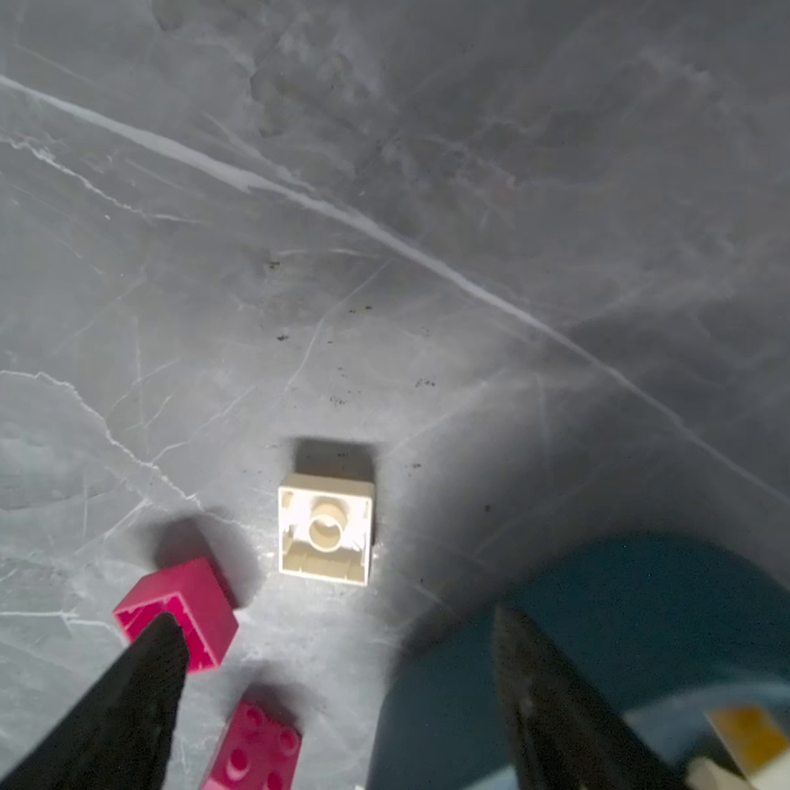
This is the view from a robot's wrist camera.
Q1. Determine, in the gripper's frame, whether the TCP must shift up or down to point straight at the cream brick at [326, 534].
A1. Down

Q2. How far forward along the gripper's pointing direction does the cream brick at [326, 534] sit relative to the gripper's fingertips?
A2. Around 2.1 inches

